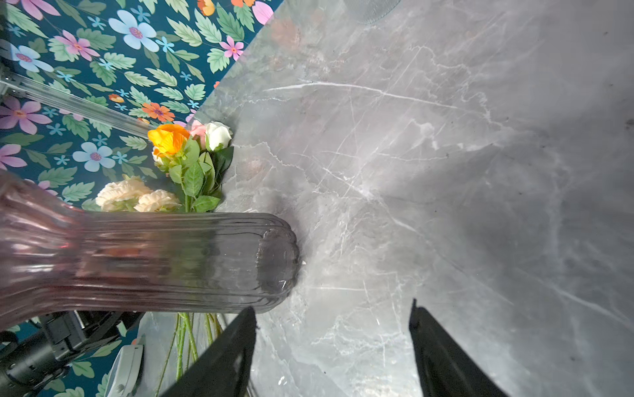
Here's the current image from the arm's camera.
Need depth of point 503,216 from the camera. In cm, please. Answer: 14.2 centimeters
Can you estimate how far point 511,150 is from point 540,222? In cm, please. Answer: 4.6 centimeters
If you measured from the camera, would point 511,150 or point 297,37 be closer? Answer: Point 511,150
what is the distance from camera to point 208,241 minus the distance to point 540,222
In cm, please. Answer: 6.5 centimeters
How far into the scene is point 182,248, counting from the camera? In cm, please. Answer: 18.3 centimeters
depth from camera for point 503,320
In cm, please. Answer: 13.2 centimeters
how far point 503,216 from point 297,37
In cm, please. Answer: 38.2 centimeters
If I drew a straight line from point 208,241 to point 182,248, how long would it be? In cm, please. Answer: 1.9 centimeters
